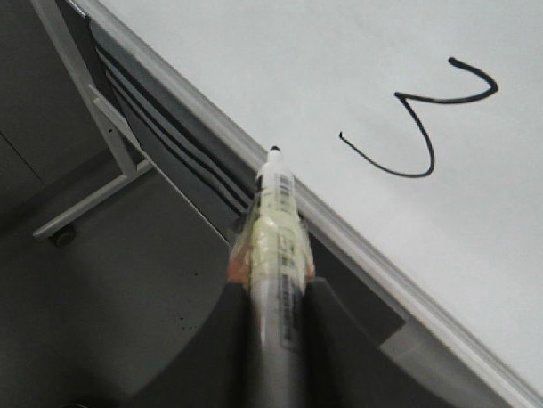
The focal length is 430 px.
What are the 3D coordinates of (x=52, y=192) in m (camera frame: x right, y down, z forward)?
(-0.557, -0.029, 1.125)

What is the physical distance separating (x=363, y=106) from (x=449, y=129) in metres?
0.053

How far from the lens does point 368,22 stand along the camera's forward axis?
24.9cm

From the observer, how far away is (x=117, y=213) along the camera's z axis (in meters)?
1.201

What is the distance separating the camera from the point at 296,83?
29.1 centimetres

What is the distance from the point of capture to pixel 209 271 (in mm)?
1128

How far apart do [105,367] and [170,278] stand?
24.2 cm

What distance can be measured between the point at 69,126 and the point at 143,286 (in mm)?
420

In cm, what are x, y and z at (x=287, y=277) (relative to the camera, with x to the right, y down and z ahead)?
(0.4, 1.9, 11.1)

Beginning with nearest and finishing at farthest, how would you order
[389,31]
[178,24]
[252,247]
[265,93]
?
[252,247] < [389,31] < [265,93] < [178,24]

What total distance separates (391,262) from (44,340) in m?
1.014

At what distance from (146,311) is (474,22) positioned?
1.020 metres

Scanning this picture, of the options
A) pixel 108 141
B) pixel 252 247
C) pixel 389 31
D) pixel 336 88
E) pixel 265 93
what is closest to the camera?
pixel 252 247

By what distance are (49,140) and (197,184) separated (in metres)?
0.566

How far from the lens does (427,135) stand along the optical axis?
24.5cm

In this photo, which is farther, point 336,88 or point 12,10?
point 12,10

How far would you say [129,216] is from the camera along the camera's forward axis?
119.4 cm

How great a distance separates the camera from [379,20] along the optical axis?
245 millimetres

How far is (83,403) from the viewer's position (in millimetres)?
945

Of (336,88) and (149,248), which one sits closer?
(336,88)

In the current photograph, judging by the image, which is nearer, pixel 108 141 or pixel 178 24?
pixel 178 24

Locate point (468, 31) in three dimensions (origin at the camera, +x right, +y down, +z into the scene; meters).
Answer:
(0.099, -0.087, 0.218)

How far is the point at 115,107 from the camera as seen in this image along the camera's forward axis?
2.608ft
